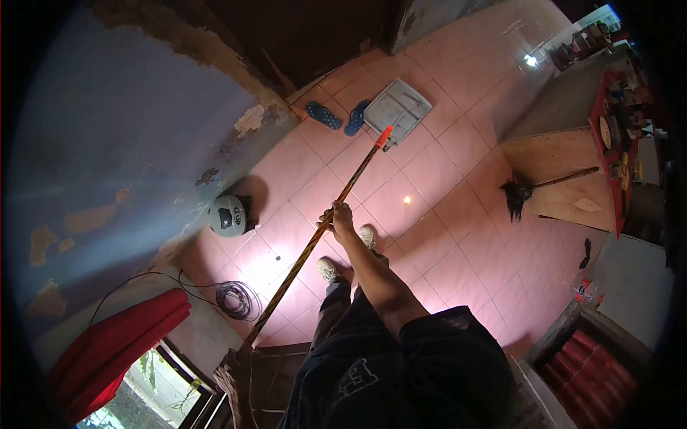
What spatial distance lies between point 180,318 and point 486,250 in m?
2.04

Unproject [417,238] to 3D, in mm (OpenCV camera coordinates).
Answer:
(450, 133, 1269)

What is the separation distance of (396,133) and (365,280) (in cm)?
94.7

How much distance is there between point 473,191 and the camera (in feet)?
3.98

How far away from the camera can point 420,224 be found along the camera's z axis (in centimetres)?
125.1

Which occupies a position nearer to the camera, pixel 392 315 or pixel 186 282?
pixel 392 315

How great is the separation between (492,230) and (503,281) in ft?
1.39

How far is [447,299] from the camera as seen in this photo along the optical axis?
1.27 meters

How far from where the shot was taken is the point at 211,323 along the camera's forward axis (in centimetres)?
122.5

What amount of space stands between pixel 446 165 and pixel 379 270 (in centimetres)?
100.3

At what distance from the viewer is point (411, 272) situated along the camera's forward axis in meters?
1.26

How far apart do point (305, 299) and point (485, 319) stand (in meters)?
1.38

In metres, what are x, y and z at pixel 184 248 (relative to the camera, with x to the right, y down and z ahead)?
(-1.159, 0.235, 1.305)

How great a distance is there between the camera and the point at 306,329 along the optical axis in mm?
1338

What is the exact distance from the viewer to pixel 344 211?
2.037 feet

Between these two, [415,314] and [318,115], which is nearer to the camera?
[415,314]

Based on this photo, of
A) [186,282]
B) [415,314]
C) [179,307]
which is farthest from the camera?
[186,282]

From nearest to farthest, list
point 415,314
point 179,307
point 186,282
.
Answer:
point 415,314
point 179,307
point 186,282

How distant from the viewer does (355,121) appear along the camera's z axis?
3.821 ft

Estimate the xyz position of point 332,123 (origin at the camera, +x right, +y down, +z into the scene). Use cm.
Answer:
(-5.6, -52.8, 117.4)

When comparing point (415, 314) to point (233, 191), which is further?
point (233, 191)

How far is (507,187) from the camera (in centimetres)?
113.6

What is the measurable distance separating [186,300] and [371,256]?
4.171 ft
